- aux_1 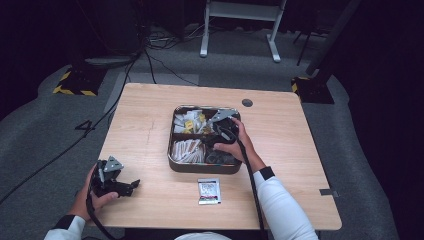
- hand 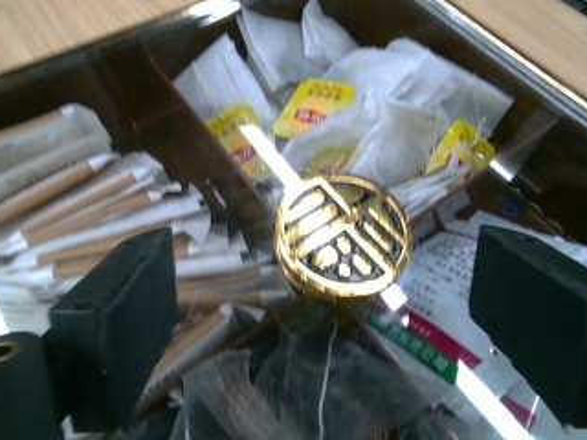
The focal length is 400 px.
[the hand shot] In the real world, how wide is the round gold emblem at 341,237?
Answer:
about 3.2 centimetres
